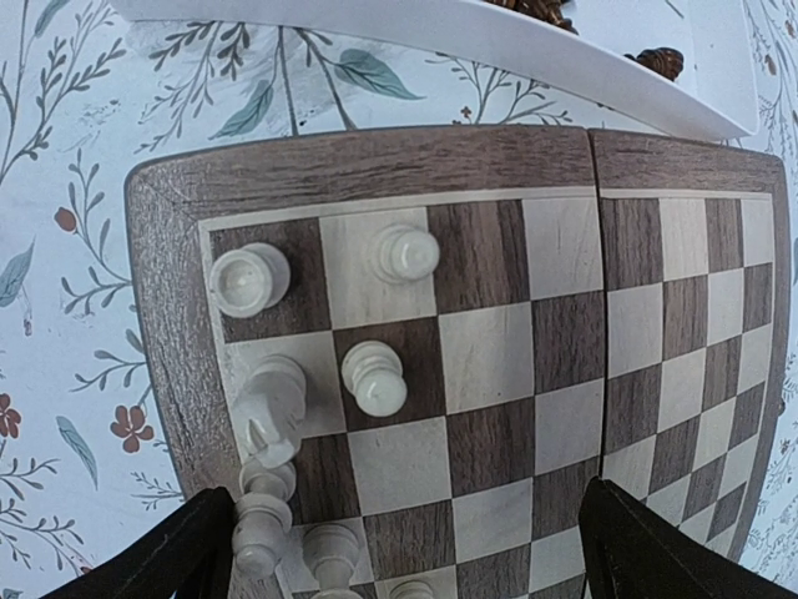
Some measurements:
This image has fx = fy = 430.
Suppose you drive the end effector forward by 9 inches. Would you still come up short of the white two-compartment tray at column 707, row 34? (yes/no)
No
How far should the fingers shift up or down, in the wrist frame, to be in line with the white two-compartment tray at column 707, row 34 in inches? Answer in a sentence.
Viewed through the wrist-mounted camera, the white two-compartment tray at column 707, row 34 is displaced vertically from the gripper's boresight by 5.7 inches up.
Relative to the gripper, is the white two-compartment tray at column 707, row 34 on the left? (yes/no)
No
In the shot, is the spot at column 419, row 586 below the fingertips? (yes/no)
Yes.
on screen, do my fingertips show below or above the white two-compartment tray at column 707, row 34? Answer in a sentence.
In the camera image, the fingertips are below the white two-compartment tray at column 707, row 34.
